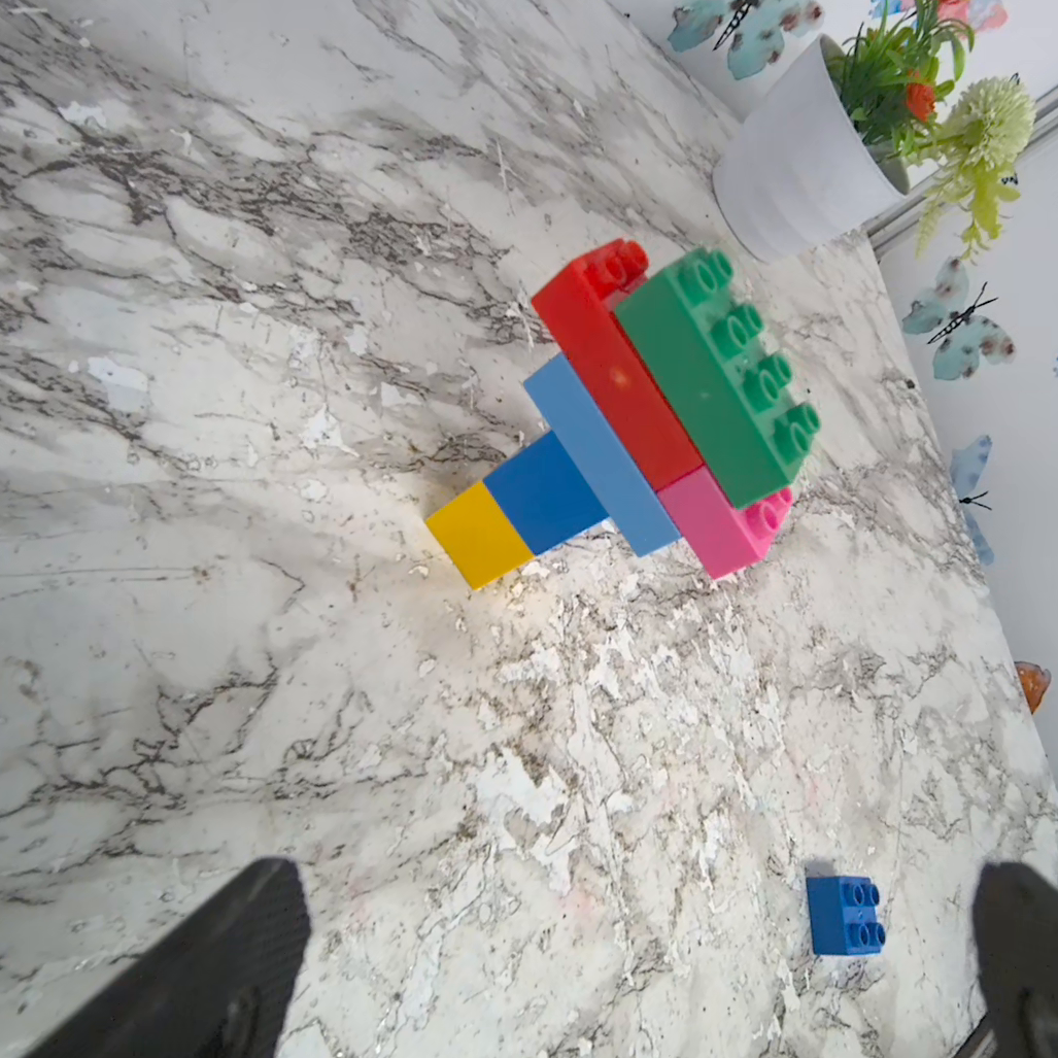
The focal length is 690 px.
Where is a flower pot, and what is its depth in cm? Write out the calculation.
Location: (789, 166)
Edges: (715, 196), (853, 125)
Apparent span = √((853 − 715)² + (196 − 125)²) = 155 px
Physical span ≈ 10.9 cm
Depth = focal length × physical span / apparent span = 690 × 10.9 / 155 = 48.5 cm
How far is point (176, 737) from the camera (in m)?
0.18
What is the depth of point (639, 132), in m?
0.49
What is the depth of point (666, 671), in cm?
32.8
